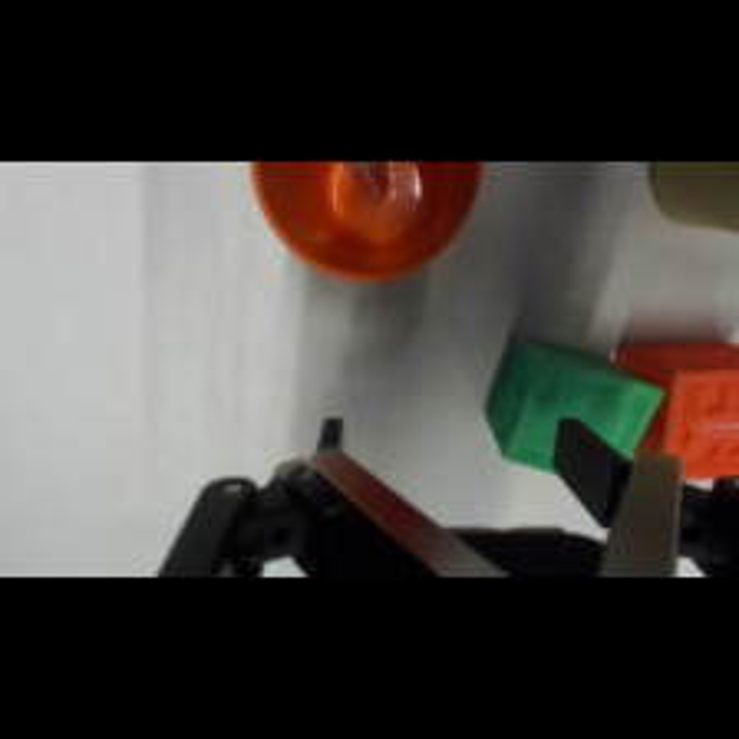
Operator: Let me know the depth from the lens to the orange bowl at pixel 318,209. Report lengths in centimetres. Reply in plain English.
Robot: The camera sees the orange bowl at pixel 318,209 at a depth of 19.4 centimeters.
